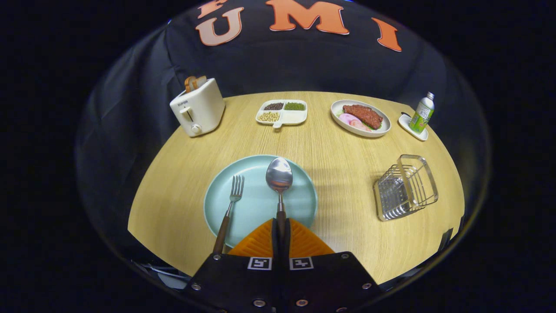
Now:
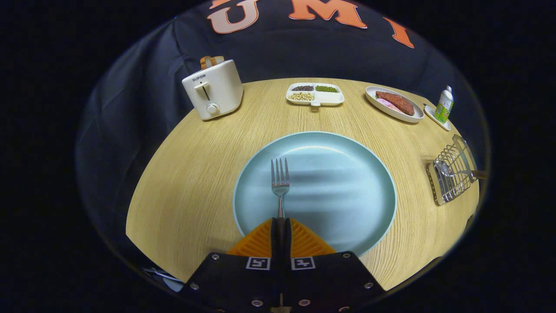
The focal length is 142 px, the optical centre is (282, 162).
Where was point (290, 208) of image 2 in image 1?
[241, 212]
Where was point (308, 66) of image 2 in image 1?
[286, 80]
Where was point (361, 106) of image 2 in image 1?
[323, 123]
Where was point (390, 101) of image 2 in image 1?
[356, 116]
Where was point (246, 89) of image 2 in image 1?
[227, 105]
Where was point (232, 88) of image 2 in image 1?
[211, 111]
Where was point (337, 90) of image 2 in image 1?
[304, 107]
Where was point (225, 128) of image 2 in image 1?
[206, 145]
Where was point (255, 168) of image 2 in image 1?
[221, 182]
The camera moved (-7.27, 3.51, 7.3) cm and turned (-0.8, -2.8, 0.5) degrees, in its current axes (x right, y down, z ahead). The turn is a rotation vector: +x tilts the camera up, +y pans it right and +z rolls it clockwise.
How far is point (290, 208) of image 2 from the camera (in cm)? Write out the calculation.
Match in image 1: (241, 212)
Lens distortion: too large to triangulate
Estimated depth ≈ 16.8 cm
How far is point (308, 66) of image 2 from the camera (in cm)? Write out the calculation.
Match in image 1: (286, 80)
Lens distortion: too large to triangulate
Estimated depth ≈ 50.2 cm
